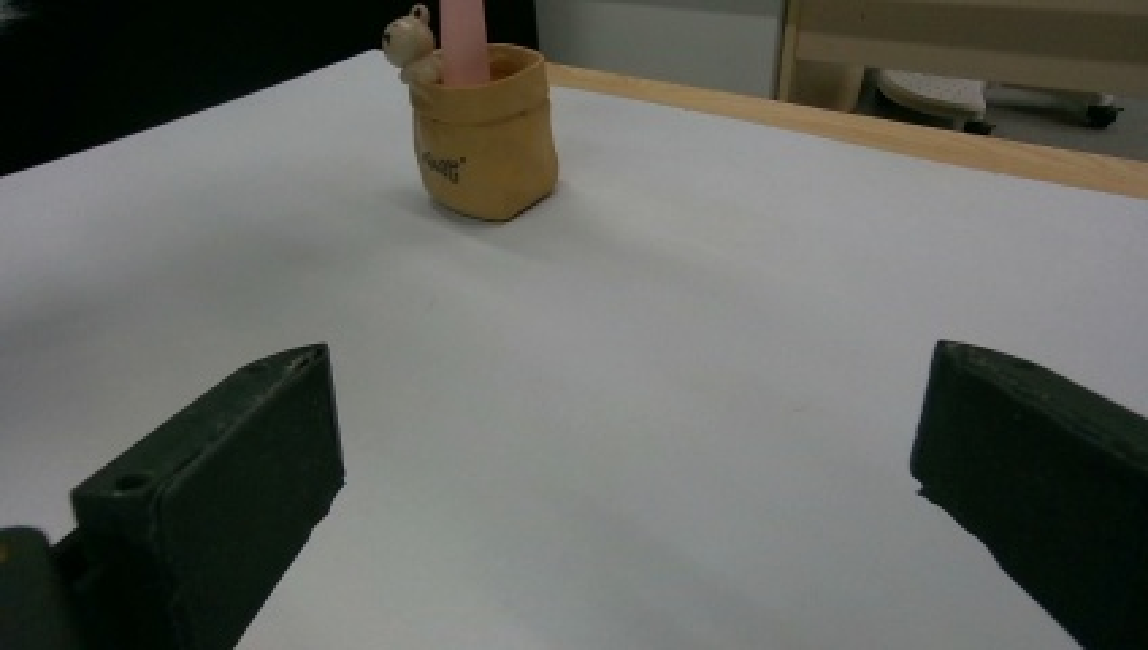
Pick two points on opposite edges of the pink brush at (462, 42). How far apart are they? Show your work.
Physical size: about 2.2 cm
Opposite edges: (444, 43), (487, 42)
Size in the image = sqrt((487 - 444)^2 + (43 - 42)^2) = 43 px
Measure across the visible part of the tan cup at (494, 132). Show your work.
Physical size: about 7.7 cm
Opposite edges: (414, 142), (551, 126)
Size in the image = sqrt((551 - 414)^2 + (142 - 126)^2) = 138 px
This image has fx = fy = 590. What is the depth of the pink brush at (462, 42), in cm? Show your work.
Distance = focal length * physical size / size in the image = 590 * 2.2 / 43 = 30.2 cm
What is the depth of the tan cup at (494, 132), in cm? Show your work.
Distance = focal length * physical size / size in the image = 590 * 7.7 / 138 = 32.9 cm
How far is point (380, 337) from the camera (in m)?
0.267
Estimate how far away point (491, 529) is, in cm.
18.8
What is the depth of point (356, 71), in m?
0.603
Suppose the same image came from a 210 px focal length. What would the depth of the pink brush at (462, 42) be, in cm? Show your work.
Distance = focal length * physical size / size in the image = 210 * 2.2 / 43 = 10.7 cm
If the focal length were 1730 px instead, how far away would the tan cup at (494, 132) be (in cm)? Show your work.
Distance = focal length * physical size / size in the image = 1730 * 7.7 / 138 = 96.5 cm
